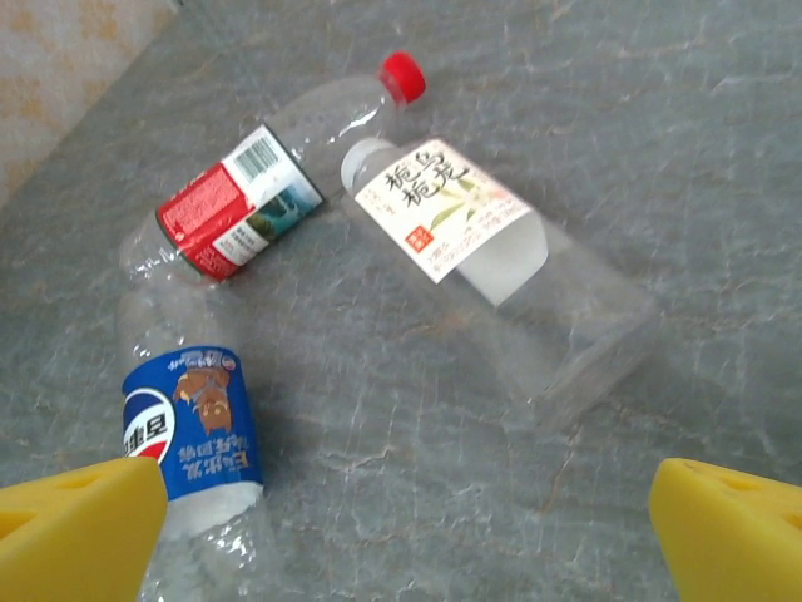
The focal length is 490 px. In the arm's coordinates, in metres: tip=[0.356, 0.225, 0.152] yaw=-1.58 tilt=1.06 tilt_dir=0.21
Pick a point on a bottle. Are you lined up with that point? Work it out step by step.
Bottle: pixel (280, 172)
Going straight down, the gripper lands at: (523, 549)
Error right in the image ~ -0.113 m
Error up in the image ~ 0.203 m
Image right, in the arm's axes = (cos(yaw), sin(yaw)) = (cos(-1.58), sin(-1.58)) = (-0.009, -1.000)
Image up, in the arm's axes = (-sin(yaw), cos(yaw)) = (1.000, -0.009)
Move = error right * image right + error up * image up = -0.113 * (-0.009, -1.000) + 0.203 * (1.000, -0.009) = (0.204, 0.111) m
Target = tip + move = (0.356, 0.225) + (0.204, 0.111) = (0.560, 0.336) m
Distance to move = sqrt(0.204**2 + 0.111**2) = 0.232 m
Lined up (within 0.02 m)? 0.232 >= 0.02, so no
